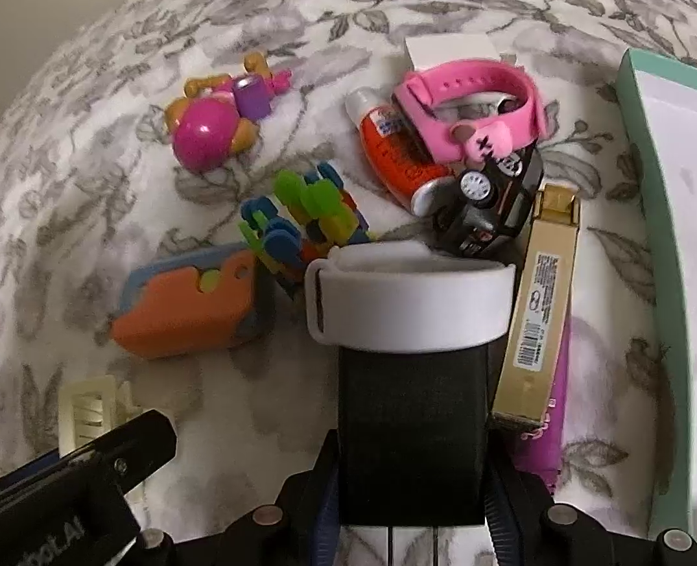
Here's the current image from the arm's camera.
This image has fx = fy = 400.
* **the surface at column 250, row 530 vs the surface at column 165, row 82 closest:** The surface at column 250, row 530.
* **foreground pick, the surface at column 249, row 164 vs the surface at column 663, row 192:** The surface at column 663, row 192.
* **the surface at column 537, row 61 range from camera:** 18.4 centimeters.
